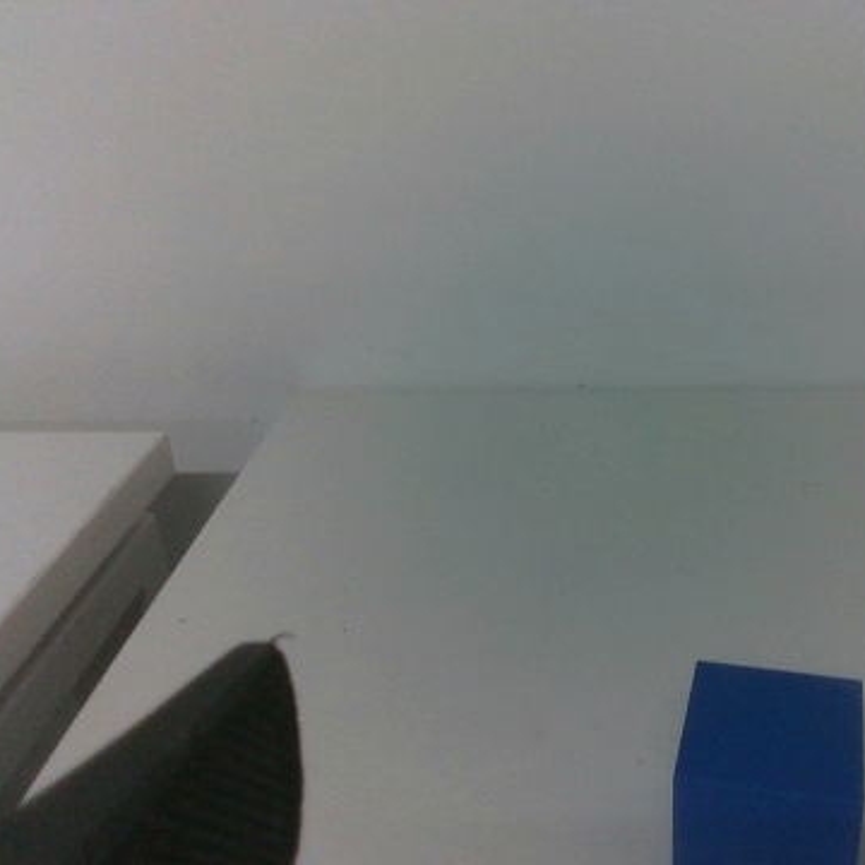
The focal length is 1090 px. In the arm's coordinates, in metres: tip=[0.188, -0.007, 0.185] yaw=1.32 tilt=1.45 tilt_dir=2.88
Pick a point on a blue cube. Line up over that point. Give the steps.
Blue cube: at (772, 758)
Going straight down, the gripper lands: below the image
Error right in the image ≈ 0.048 m
Error up in the image ≈ 0.129 m
Image right, in the arm's axes = (cos(yaw), sin(yaw)) = (cos(1.32), sin(1.32)) = (0.248, 0.969)
Image up, in the arm's axes = (-sin(yaw), cos(yaw)) = (-0.969, 0.248)
Move = error right * image right + error up * image up = 0.048 * (0.248, 0.969) + 0.129 * (-0.969, 0.248) = (-0.113, 0.079) m
Goal = tip + move = (0.188, -0.007) + (-0.113, 0.079) = (0.075, 0.072) m
Length of the move = sqrt((-0.113)^2 + 0.079^2) = 0.138 m
Lined up already (within 0.02 m)? 0.138 >= 0.02, so no
